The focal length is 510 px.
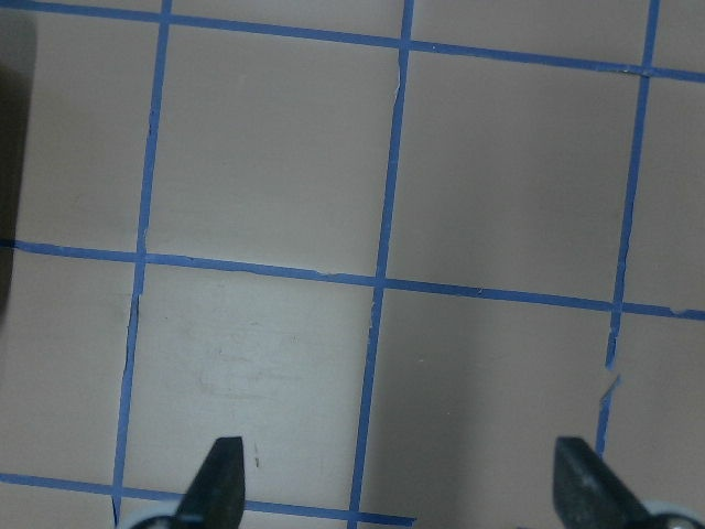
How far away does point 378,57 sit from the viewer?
510mm

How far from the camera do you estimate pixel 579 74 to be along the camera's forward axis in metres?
0.51

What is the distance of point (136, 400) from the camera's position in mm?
516

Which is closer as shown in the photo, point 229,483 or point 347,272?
point 229,483

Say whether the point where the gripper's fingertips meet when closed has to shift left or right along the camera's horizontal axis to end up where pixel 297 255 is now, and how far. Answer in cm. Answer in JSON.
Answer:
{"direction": "left", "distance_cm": 7.0}

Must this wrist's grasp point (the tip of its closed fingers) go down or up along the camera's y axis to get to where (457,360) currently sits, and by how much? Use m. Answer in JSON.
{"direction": "down", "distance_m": 0.038}

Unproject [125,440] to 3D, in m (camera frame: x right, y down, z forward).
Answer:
(-0.233, 0.176, 0.517)

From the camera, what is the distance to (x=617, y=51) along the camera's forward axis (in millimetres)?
511

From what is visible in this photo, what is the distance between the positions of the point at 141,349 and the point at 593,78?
1.737ft

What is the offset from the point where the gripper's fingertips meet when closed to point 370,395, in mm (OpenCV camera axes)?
(3, 73, 357)

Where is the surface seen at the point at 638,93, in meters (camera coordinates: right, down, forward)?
(0.284, -0.174, 0.512)

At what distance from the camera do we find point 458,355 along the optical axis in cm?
51.7

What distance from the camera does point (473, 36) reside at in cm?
51.1

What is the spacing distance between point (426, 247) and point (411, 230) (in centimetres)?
2.3

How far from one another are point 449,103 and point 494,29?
0.282 feet

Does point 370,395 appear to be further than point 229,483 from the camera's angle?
Yes

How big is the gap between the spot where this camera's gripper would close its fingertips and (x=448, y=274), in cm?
36.8

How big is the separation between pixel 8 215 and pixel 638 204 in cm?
63.4

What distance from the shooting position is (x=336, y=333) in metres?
0.52

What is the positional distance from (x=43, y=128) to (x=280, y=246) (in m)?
0.26

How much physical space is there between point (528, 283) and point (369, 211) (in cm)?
17.6

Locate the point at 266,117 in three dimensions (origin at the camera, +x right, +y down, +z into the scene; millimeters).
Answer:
(-89, -149, 511)

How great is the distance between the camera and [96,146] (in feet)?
1.68

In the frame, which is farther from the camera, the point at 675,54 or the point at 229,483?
the point at 675,54

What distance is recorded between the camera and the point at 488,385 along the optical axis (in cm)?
51.8
